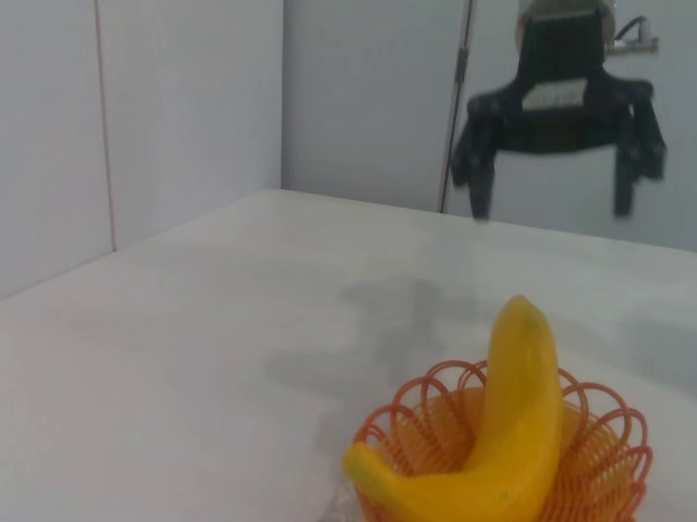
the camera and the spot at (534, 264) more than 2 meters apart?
no
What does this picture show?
A yellow banana sits in an orange woven basket on a white table, with a dark two-fingered robot gripper above and pale panels behind.
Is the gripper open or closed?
The gripper is open, with its two fingers spread apart.
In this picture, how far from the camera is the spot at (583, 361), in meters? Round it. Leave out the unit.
0.49
